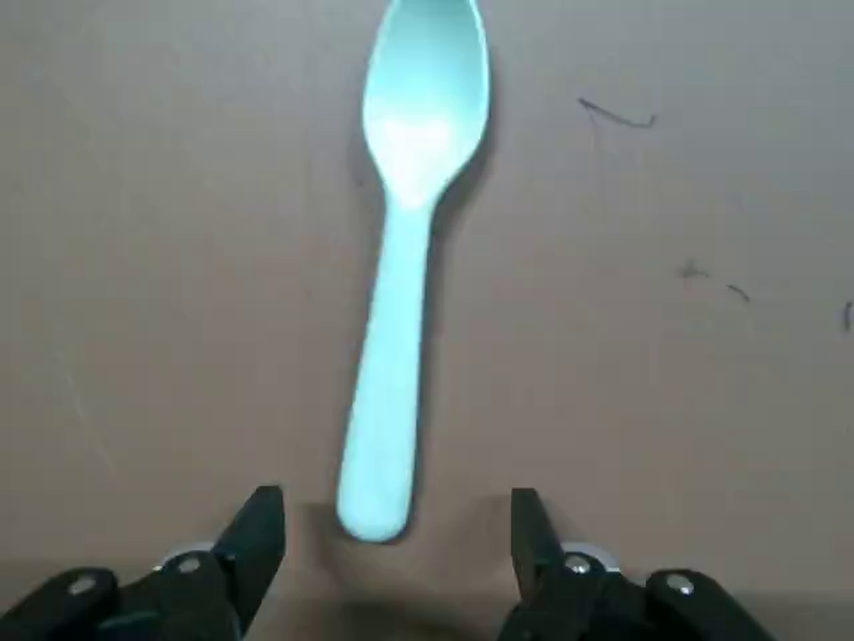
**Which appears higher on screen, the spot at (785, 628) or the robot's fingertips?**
the robot's fingertips

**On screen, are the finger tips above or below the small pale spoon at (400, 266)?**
below

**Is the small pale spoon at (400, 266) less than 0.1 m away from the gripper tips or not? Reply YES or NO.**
YES

